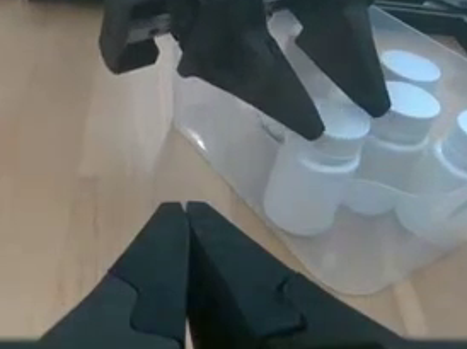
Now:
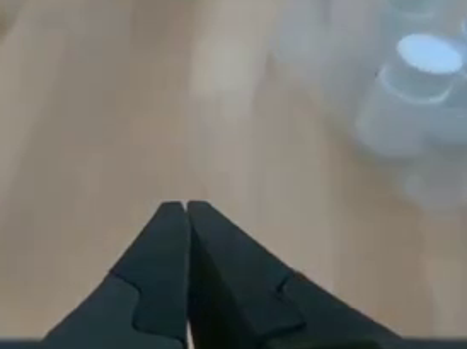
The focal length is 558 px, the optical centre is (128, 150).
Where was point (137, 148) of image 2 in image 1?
[17, 239]
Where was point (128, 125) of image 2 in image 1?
[9, 210]
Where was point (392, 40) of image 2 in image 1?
hidden
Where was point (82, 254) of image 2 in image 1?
out of view
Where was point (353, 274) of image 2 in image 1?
out of view
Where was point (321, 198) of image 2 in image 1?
hidden
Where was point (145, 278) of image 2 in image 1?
on the gripper
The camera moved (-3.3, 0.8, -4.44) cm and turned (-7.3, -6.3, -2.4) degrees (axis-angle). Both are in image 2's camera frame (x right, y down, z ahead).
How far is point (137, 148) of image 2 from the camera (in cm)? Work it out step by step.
Match in image 1: (17, 239)
Lens distortion: small
With the camera's turn undone = (17, 239) rotated by (7.3, 6.3, 2.4) degrees = (79, 163)
Parallax in x = 79 - 137 = -58 px
Pixels from centre = 79 - 128 = -49 px
Depth = (focal length * move right - pixels from centre * move ahead) / parallax = (558 * (-3.3) - (-49) * (-4.44)) / (-58) = (-1841.4 - 217.56) / (-58) = -2058.96 / (-58) = 35.5 cm
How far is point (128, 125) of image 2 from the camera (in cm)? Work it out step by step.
Match in image 1: (9, 210)
Lens distortion: small
With the camera's turn undone = (9, 210) rotated by (7.3, 6.3, 2.4) degrees = (72, 135)
Parallax in x = 72 - 128 = -56 px
Pixels from centre = 72 - 128 = -56 px
Depth = (focal length * move right - pixels from centre * move ahead) / parallax = (558 * (-3.3) - (-56) * (-4.44)) / (-56) = (-1841.4 - 248.64) / (-56) = -2090.04 / (-56) = 37.3 cm
